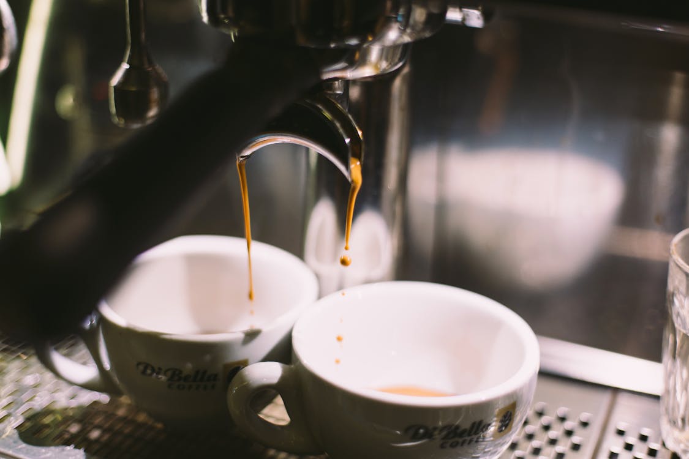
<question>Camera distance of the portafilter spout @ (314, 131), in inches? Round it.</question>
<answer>18 in</answer>
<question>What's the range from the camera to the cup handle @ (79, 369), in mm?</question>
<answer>526 mm</answer>
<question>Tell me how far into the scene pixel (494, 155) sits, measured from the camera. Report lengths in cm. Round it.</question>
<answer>60 cm</answer>
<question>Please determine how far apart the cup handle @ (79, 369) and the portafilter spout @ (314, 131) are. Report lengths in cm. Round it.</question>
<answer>16 cm</answer>
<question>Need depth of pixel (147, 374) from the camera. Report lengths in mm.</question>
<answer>513 mm</answer>
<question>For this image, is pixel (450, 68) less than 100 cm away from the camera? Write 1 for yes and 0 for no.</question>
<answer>1</answer>
